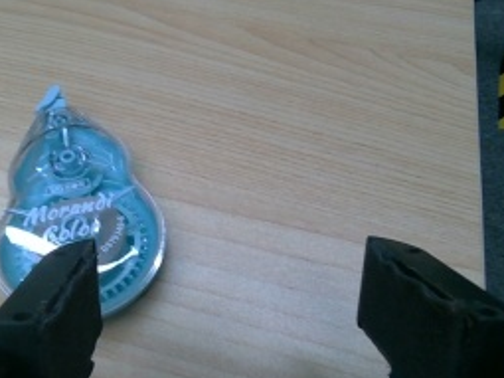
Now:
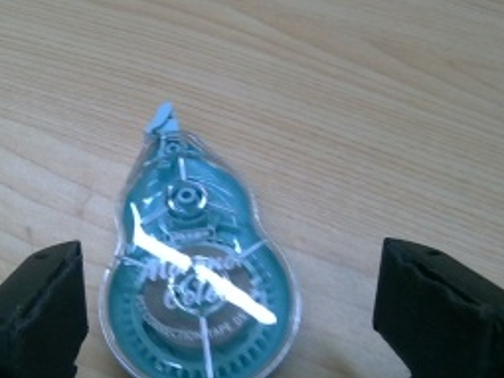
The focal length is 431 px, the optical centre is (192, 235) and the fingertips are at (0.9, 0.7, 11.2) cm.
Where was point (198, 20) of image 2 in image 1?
[93, 19]
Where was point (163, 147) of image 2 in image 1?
[50, 121]
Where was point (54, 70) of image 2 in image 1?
out of view
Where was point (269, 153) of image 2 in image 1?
[151, 123]
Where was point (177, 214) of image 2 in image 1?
[60, 173]
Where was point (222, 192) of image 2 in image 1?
[101, 153]
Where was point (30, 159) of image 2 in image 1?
out of view
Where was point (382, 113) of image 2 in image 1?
[251, 84]
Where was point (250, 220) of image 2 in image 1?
[125, 174]
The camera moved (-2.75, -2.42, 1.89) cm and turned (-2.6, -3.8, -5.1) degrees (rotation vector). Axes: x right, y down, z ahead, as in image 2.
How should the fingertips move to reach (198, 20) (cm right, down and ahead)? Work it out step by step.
In image 1: (93, 19)
Lens distortion: small
Without the rotation = (93, 19) rotated by (2.6, 3.8, 5.1) degrees = (141, -10)
Disparity in x = 141 - 198 = -57 px
Pixels from centre = 141 - 192 = -51 px
Depth = (focal length * move right - pixels from centre * move ahead) / disparity = (431 * (-2.75) - (-51) * 1.89) / (-57) = (-1185.25 - (-96.39)) / (-57) = -1088.86 / (-57) = 19.1 cm
Right of the camera = (x - centre x) * depth / focal length = (198 - 192) * 19.1 / 431 = 0.3 cm
Down from the camera = (y - centre y) * depth / focal length = (20 - 235) * 19.1 / 431 = -9.5 cm
From the fingertips = (right, down, depth) - fingertips = (0.3, -9.5, 19.1) - (0.9, 0.7, 11.2) = (-0.6, -10.2, 7.9) cm
Would the fingertips close on that exact spot? no
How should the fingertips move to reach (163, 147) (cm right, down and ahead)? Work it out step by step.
In image 1: (50, 121)
Lens distortion: small
Without the rotation = (50, 121) rotated by (2.6, 3.8, 5.1) degrees = (91, 91)
Disparity in x = 91 - 163 = -72 px
Pixels from centre = 91 - 192 = -101 px
Depth = (focal length * move right - pixels from centre * move ahead) / disparity = (431 * (-2.75) - (-101) * 1.89) / (-72) = (-1185.25 - (-190.89)) / (-72) = -994.36 / (-72) = 13.8 cm
Right of the camera = (x - centre x) * depth / focal length = (163 - 192) * 13.8 / 431 = -0.9 cm
Down from the camera = (y - centre y) * depth / focal length = (147 - 235) * 13.8 / 431 = -2.8 cm
From the fingertips = (right, down, depth) - fingertips = (-0.9, -2.8, 13.8) - (0.9, 0.7, 11.2) = (-1.8, -3.5, 2.6) cm
Would the fingertips close on that exact spot? no
